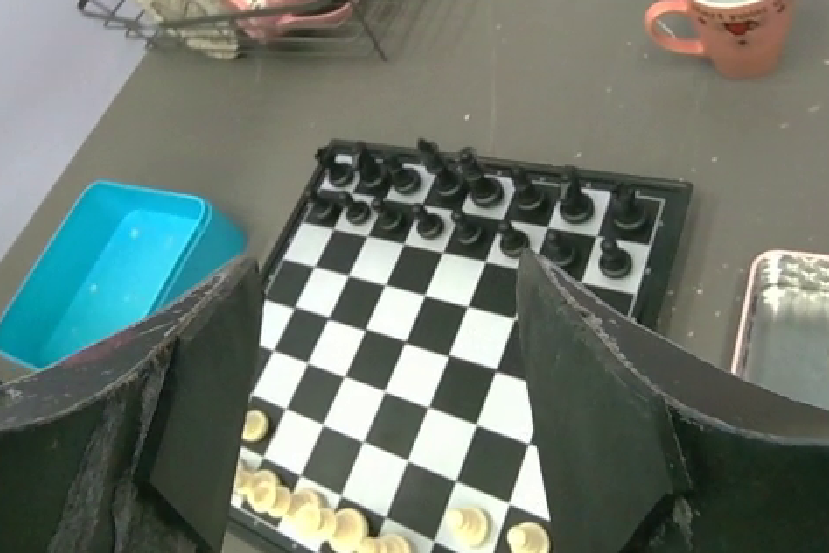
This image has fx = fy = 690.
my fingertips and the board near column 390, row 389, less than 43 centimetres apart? yes
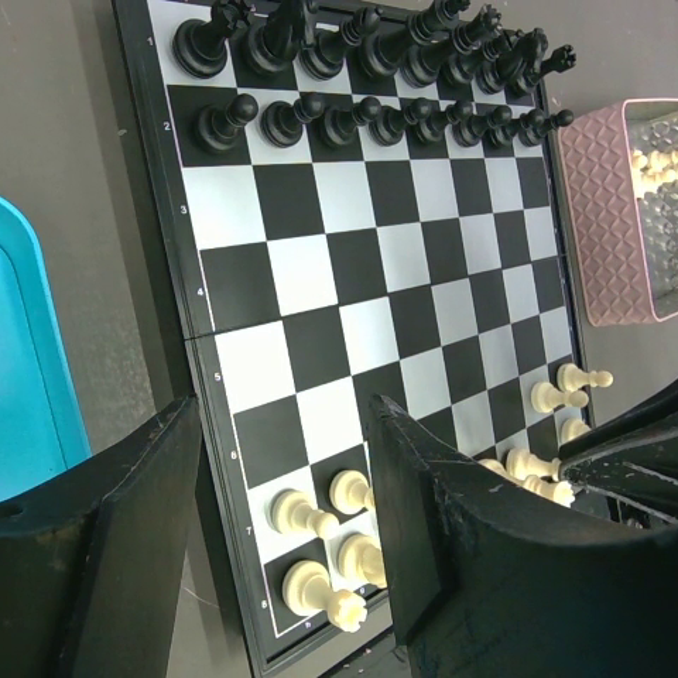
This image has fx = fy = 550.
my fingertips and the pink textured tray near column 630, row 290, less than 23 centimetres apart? no
